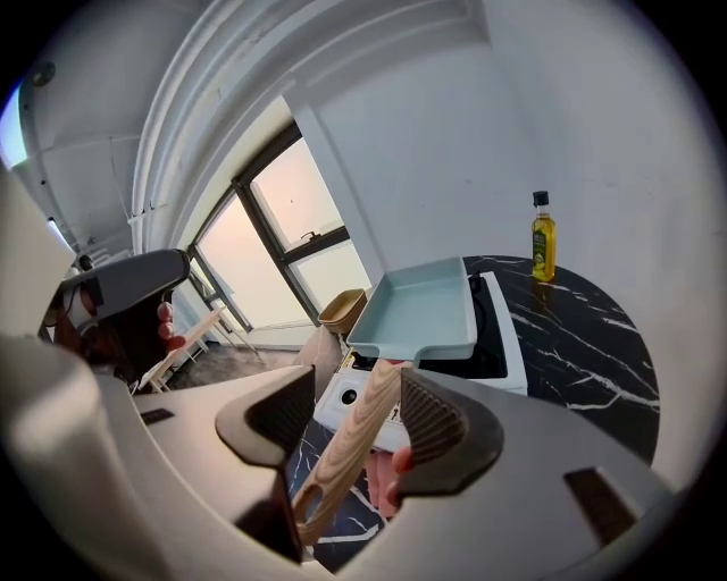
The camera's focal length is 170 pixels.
camera-to-point at (214, 344) distance	3314 mm
proximity winner the tan wooden bowl at (340, 305) vs the pale blue rectangular frying pan at (415, 301)	the pale blue rectangular frying pan
measured depth of the point at (239, 286)	2248 mm
camera-to-point at (458, 346) distance	160 mm
